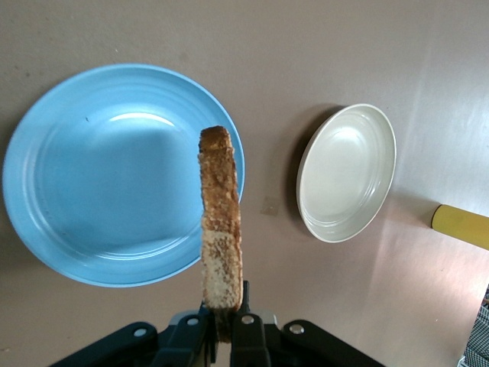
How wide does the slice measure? Approximately 0.016 meters.
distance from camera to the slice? Approximately 0.124 meters.
